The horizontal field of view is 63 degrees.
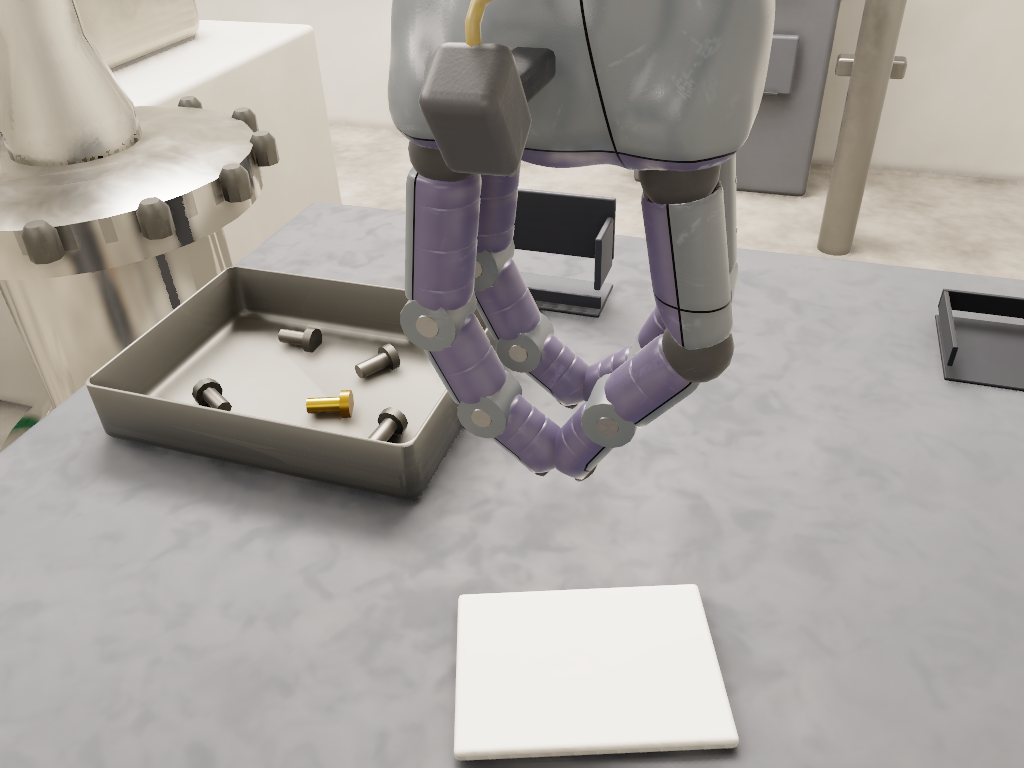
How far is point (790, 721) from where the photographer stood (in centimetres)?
42.2

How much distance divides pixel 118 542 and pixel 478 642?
0.253m

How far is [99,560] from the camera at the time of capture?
527 mm

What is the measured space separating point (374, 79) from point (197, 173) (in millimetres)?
2678

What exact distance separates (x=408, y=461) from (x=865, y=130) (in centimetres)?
217.9

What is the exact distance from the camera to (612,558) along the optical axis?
0.514 metres

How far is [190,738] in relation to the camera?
0.425 metres

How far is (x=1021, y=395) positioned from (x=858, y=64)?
1889 mm

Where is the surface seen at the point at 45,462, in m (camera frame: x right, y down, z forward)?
(-0.339, 0.057, 0.607)

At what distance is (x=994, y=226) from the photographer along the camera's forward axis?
104.30 inches

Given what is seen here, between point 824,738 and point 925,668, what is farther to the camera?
point 925,668

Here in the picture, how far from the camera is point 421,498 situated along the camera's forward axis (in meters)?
0.563

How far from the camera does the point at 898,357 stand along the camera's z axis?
68.0cm

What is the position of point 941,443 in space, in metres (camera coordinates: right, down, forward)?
(0.304, 0.042, 0.592)

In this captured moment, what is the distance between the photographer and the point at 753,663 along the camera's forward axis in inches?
17.73

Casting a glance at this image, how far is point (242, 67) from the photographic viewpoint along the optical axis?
1.766 metres

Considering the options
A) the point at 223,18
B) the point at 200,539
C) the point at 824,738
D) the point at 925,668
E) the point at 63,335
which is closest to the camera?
the point at 824,738

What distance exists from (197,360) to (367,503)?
243 mm

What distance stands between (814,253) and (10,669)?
8.078 ft

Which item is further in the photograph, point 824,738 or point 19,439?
point 19,439

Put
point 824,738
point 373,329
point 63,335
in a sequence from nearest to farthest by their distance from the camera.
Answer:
point 824,738 → point 373,329 → point 63,335

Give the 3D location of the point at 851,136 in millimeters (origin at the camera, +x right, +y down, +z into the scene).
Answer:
(944, -688, 2322)

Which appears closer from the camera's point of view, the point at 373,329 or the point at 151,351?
the point at 151,351
